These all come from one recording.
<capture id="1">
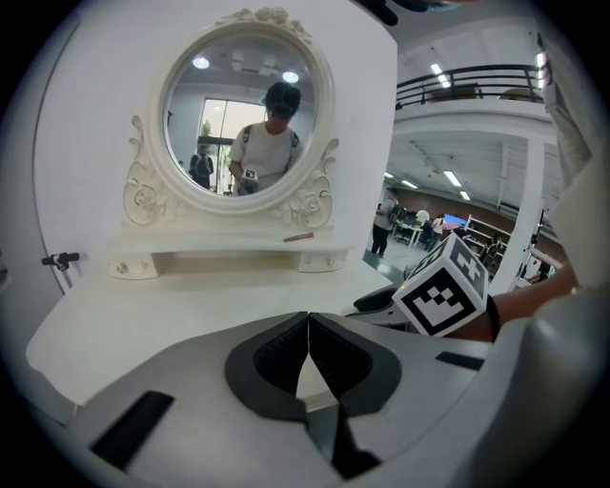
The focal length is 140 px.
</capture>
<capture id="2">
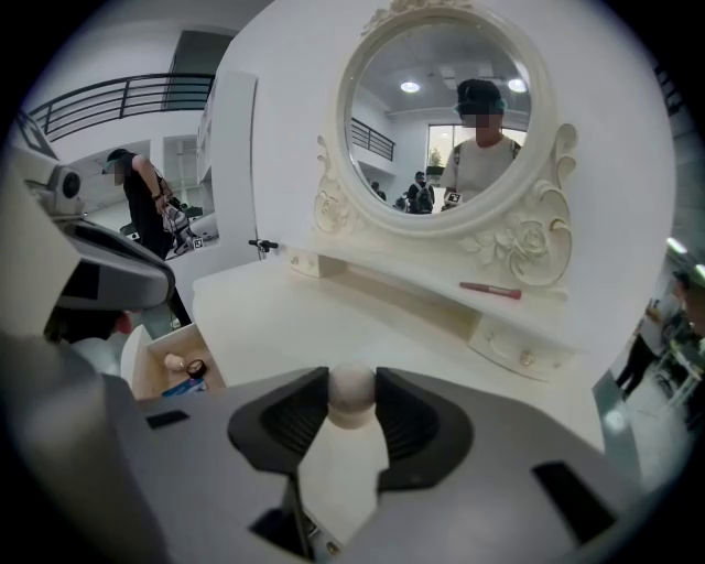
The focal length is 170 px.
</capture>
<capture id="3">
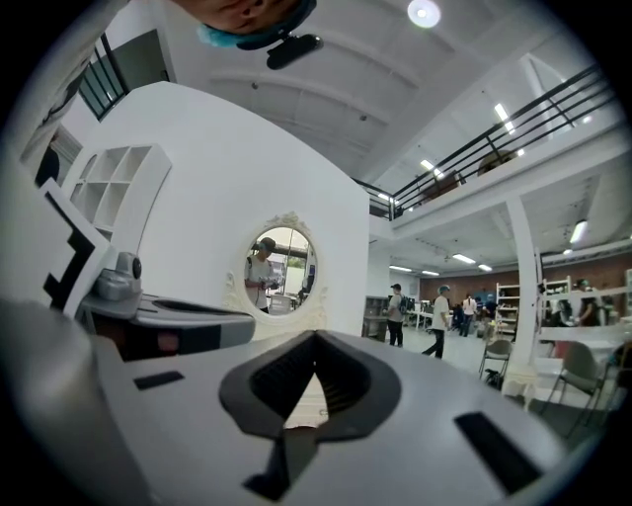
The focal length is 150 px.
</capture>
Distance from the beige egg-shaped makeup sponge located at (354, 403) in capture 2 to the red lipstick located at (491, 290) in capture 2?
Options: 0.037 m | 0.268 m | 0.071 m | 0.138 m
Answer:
0.268 m
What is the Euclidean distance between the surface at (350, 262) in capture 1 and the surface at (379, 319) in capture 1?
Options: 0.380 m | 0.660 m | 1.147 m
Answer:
0.380 m
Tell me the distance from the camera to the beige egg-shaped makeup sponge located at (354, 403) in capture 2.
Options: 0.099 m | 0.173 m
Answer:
0.099 m
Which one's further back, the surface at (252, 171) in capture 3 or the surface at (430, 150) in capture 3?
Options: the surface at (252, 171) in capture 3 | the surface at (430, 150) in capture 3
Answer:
the surface at (430, 150) in capture 3
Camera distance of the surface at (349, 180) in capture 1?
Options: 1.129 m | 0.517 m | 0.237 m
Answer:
0.517 m
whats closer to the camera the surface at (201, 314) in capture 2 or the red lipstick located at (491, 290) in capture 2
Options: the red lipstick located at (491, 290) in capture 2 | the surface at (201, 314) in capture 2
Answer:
the red lipstick located at (491, 290) in capture 2
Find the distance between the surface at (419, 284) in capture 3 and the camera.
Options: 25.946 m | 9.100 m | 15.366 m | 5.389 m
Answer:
5.389 m
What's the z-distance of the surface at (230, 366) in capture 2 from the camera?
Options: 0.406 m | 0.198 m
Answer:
0.198 m
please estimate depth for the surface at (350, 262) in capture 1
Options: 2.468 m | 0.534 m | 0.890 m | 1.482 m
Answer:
0.534 m
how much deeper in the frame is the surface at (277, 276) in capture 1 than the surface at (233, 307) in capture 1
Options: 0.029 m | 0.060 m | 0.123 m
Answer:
0.123 m
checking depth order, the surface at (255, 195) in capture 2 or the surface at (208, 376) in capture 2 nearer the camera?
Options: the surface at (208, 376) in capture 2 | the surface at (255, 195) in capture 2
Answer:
the surface at (208, 376) in capture 2
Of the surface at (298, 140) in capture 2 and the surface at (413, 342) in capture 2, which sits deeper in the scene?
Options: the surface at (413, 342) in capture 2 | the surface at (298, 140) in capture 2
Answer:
the surface at (298, 140) in capture 2
